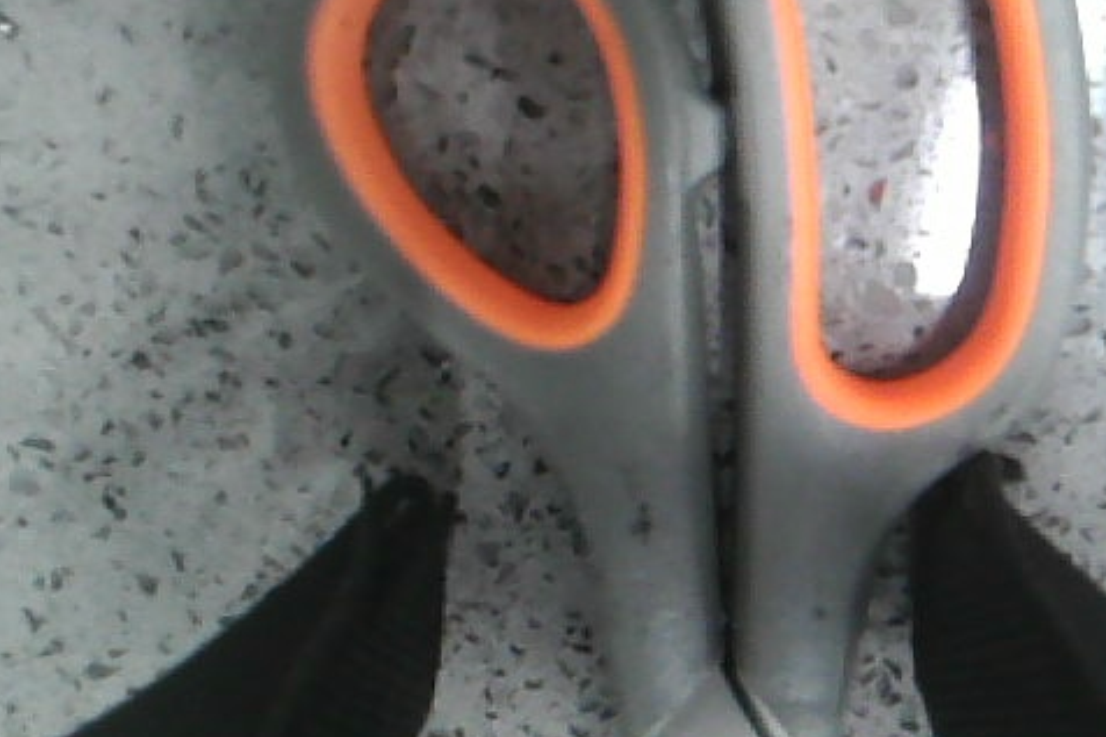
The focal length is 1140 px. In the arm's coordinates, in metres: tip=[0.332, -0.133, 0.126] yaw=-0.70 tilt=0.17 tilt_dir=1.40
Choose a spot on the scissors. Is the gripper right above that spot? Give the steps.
Scissors: pixel (730, 691)
Where the gripper would land: (685, 565)
Error right in the image: about 0.005 m
Error up in the image: about -0.014 m
Image right, in the arm's axes = (cos(yaw), sin(yaw)) = (cos(-0.70), sin(-0.70)) = (0.765, -0.644)
Image up, in the arm's axes = (-sin(yaw), cos(yaw)) = (0.644, 0.765)
Move = error right * image right + error up * image up = 0.005 * (0.765, -0.644) + (-0.014) * (0.644, 0.765) = (-0.005, -0.014) m
Goal = tip + move = (0.332, -0.133) + (-0.005, -0.014) = (0.327, -0.147) m
Length of the move = sqrt((-0.005)^2 + (-0.014)^2) = 0.015 m
Lined up (within 0.02 m)? 0.015 < 0.02, so yes
